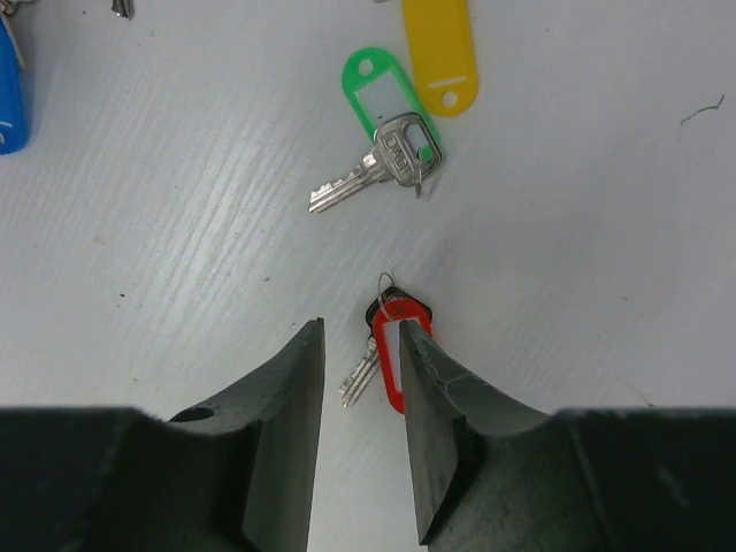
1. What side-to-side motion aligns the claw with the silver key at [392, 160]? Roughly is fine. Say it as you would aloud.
one centimetre right
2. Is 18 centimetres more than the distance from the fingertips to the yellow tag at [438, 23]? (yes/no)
yes
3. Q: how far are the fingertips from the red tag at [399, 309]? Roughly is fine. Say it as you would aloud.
three centimetres
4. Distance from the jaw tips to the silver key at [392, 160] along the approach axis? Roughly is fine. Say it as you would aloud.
five centimetres
